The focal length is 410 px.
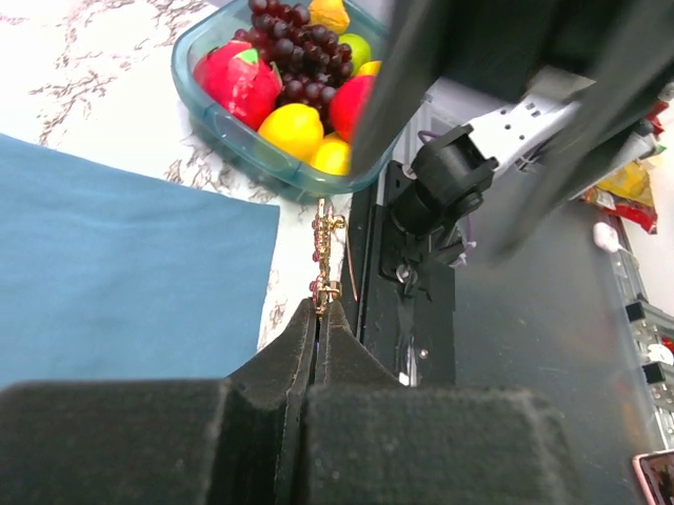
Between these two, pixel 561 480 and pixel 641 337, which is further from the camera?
pixel 641 337

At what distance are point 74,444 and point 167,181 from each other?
436mm

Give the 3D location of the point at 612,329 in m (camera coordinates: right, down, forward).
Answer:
(0.450, 0.119, 0.673)

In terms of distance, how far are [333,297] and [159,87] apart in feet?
1.506

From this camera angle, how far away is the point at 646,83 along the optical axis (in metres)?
0.114

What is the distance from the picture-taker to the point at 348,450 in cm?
3.1

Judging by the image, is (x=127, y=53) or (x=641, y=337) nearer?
(x=127, y=53)

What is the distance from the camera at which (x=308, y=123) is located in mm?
417

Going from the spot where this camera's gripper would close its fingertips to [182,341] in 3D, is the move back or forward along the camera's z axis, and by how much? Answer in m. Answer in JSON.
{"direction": "forward", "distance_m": 0.210}

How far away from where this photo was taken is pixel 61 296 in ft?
1.088

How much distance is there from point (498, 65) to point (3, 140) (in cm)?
41.9

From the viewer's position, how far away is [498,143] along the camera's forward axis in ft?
1.409

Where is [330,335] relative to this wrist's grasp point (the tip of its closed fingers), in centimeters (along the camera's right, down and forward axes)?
(0.4, 0.1, -4.2)

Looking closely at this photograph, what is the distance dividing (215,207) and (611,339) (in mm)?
639

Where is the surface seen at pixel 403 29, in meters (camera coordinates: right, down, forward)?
(0.021, -0.075, 0.135)

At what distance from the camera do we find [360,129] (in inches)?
5.60

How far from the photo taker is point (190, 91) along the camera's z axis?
0.388m

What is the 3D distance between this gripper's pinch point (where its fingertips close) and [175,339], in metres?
0.255

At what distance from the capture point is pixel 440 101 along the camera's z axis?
74.4 cm

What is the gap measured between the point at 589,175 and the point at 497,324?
17.35 inches

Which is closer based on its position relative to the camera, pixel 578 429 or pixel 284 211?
pixel 284 211

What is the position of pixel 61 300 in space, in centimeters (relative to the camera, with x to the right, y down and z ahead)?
(-22.5, 3.5, 33.0)

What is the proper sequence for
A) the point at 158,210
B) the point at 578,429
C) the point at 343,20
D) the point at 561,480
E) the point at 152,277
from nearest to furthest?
the point at 561,480, the point at 152,277, the point at 158,210, the point at 578,429, the point at 343,20

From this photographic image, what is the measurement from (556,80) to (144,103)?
17.09 inches

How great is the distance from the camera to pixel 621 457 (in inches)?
21.42

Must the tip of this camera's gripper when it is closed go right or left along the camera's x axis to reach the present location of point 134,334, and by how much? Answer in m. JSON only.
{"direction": "left", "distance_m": 0.166}

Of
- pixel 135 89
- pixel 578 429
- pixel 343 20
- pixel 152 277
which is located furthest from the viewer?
pixel 343 20
